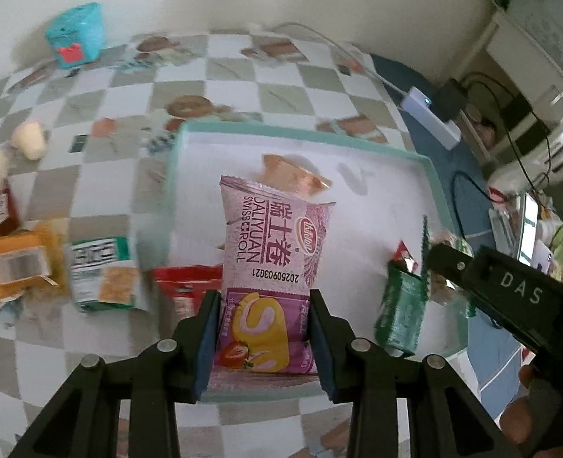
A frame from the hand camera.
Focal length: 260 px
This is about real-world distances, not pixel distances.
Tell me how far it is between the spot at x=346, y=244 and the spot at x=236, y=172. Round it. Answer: roughly 12 centimetres
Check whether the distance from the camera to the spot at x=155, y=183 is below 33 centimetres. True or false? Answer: true
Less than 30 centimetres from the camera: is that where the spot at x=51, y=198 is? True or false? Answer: true
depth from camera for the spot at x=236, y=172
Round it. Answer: roughly 24 centimetres
